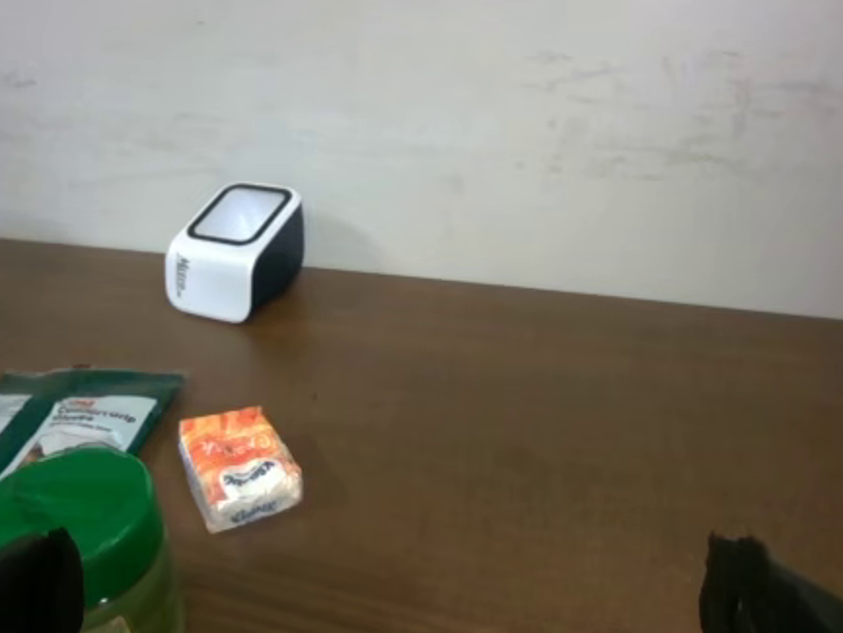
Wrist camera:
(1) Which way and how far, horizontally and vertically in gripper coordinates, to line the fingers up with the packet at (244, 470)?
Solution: left 7.1 centimeters, down 13.1 centimeters
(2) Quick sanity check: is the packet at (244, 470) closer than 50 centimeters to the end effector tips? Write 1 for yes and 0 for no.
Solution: 1
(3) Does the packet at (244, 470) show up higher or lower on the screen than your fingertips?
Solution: higher
